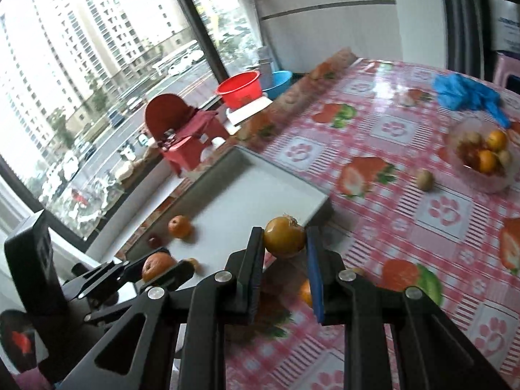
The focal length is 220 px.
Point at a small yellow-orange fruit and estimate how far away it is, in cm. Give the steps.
Pixel: (284, 237)
Opposite edges: (280, 216), (288, 257)
Span in pixels = sqrt((288 - 280)^2 + (257 - 216)^2) = 42 px
Physical span ≈ 2.2 cm
Distance = focal length * physical span / span in pixels = 220 * 2.2 / 42 = 11.5 cm
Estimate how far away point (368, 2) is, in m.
0.969
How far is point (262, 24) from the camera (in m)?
1.557
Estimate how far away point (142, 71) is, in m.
1.541
